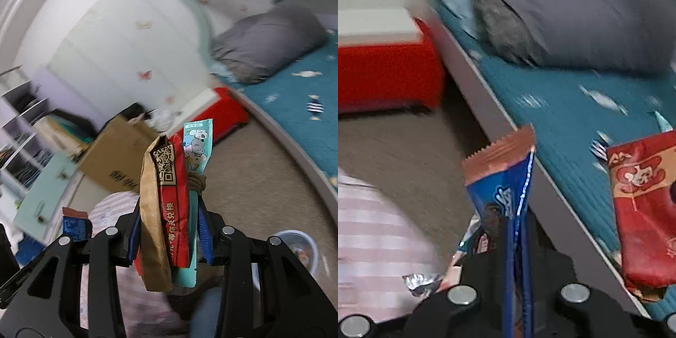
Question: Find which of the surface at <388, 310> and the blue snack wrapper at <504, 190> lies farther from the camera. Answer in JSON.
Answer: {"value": "surface at <388, 310>"}

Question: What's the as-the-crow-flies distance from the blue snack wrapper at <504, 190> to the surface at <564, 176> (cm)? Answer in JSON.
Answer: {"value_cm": 67.4}

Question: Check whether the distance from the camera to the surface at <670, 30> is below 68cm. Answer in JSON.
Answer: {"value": false}

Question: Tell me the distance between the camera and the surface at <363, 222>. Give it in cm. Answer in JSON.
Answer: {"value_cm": 25.4}

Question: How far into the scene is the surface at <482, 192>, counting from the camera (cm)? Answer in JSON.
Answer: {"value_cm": 14.1}

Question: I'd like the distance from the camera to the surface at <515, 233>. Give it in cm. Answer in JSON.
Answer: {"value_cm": 11.5}

